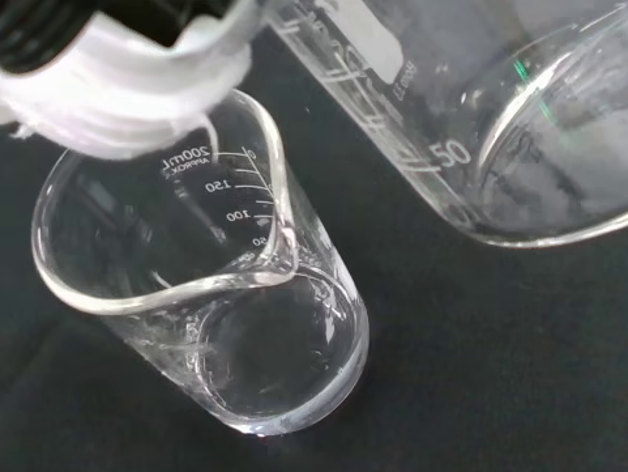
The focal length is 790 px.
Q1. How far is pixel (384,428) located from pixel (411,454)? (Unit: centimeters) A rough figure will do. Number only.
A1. 1

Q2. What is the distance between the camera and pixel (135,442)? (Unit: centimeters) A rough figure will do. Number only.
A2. 27

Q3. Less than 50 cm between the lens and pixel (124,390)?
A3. yes

